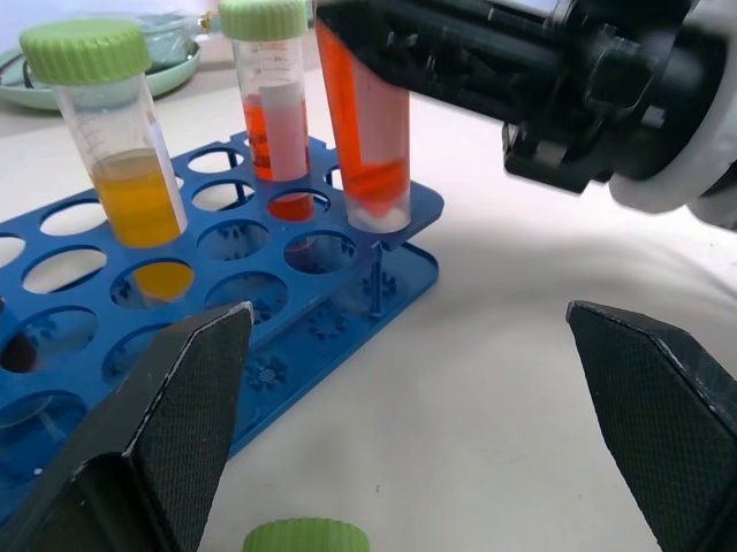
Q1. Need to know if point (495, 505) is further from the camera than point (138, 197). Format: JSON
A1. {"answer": false}

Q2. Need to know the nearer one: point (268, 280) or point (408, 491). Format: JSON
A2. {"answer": "point (408, 491)"}

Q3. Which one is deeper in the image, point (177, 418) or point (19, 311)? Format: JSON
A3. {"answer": "point (19, 311)"}

